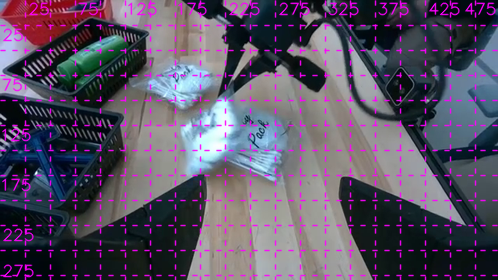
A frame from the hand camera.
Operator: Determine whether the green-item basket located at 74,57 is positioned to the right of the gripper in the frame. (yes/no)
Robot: no
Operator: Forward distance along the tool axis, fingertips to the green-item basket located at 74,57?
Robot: I'd say 26cm.
